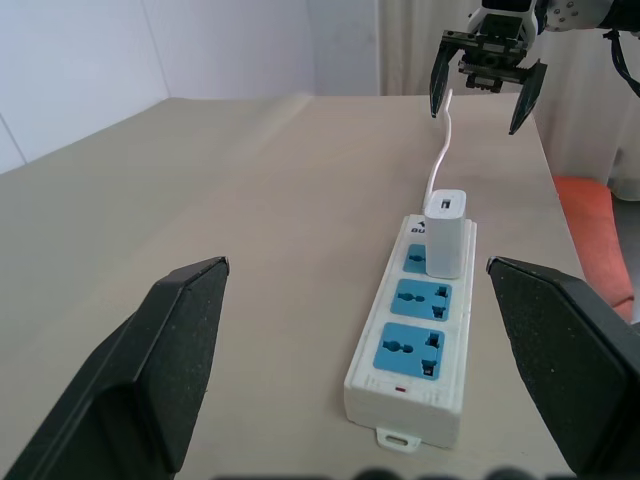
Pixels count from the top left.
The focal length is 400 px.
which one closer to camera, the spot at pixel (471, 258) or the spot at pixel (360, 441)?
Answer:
spot at pixel (360, 441)
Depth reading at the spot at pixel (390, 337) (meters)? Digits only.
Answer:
0.220
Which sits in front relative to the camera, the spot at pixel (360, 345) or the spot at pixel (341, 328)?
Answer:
spot at pixel (360, 345)
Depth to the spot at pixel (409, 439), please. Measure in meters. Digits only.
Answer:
0.213
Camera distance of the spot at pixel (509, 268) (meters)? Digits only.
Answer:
0.093
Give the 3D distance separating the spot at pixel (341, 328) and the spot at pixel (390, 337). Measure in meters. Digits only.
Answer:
0.073
